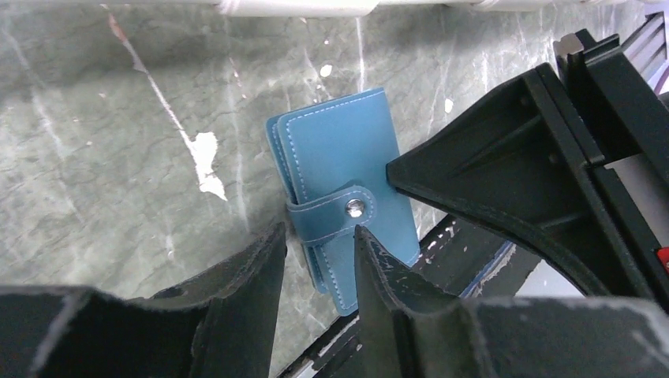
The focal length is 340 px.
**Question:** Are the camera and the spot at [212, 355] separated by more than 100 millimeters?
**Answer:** No.

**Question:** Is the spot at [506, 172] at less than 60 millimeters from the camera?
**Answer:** No.

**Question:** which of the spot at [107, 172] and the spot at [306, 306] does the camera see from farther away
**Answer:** The spot at [306, 306].

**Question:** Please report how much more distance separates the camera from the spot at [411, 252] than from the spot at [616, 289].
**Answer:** 100 millimeters.

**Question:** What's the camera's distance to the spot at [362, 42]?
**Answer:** 202 millimeters.

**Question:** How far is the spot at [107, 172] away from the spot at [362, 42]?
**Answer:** 151 millimeters.

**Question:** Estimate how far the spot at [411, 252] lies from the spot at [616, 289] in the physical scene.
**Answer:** 107 millimeters.

